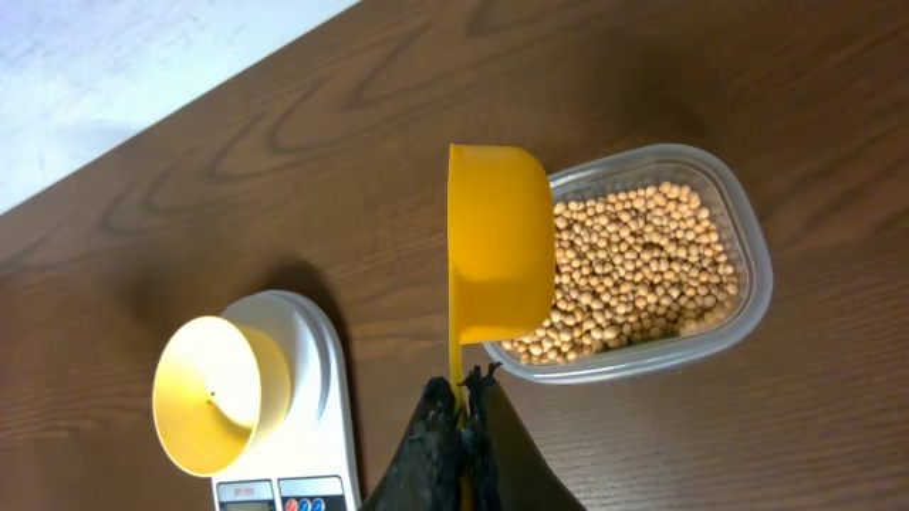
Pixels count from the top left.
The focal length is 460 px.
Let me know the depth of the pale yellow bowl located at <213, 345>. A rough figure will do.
38 cm.

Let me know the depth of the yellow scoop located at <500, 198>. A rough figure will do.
11 cm.

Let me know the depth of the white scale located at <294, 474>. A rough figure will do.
38 cm.

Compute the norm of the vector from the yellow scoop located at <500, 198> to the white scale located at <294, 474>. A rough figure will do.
They're about 37 cm apart.

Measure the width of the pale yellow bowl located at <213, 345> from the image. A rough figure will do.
Approximately 12 cm.

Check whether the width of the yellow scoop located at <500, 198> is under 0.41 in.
no

